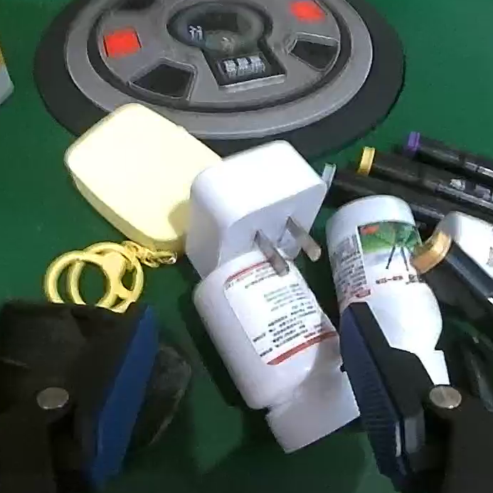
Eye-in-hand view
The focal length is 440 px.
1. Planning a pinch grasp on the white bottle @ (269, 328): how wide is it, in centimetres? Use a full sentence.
The true width of the white bottle @ (269, 328) is 3.4 cm.
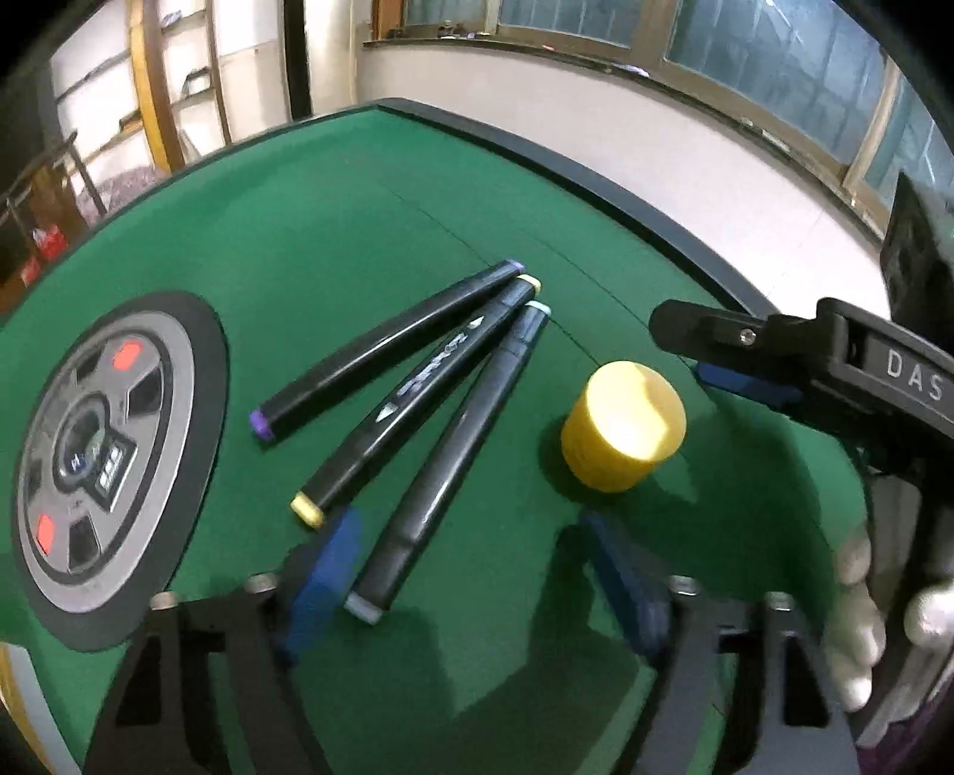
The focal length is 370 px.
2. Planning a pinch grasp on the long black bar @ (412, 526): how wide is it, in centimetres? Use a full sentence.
The true width of the long black bar @ (412, 526) is 1.5 cm.
